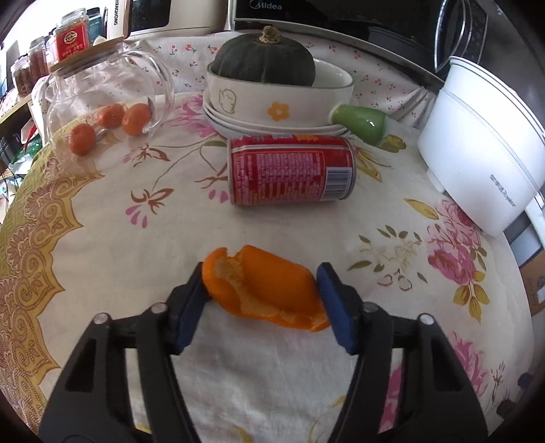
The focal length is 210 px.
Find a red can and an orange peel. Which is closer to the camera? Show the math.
Red can: at (291, 170), depth ≈ 12.6 cm
Orange peel: at (264, 290), depth ≈ 9.6 cm
Compare the depths: 9.6 < 12.6
Closer: orange peel
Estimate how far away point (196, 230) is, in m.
0.139
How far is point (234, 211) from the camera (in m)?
0.152
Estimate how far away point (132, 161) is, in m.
0.175
